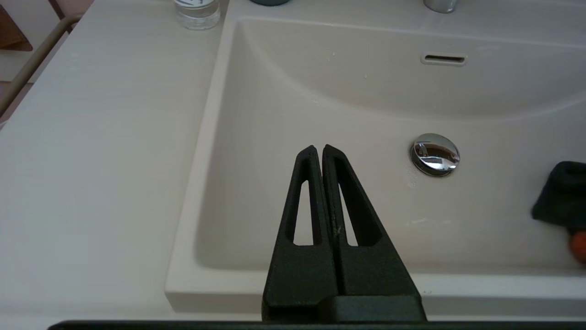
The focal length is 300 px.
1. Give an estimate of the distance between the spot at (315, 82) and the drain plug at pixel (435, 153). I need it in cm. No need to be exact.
I'd say 21cm.
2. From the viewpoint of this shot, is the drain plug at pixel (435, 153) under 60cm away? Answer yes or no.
Yes.
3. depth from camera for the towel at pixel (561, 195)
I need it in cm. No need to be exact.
Somewhere near 39cm.
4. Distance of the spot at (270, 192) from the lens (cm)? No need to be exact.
Roughly 35cm.
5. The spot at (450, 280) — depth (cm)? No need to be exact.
The camera is 21cm from the spot at (450, 280).
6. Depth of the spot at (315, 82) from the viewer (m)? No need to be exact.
0.45m or so.
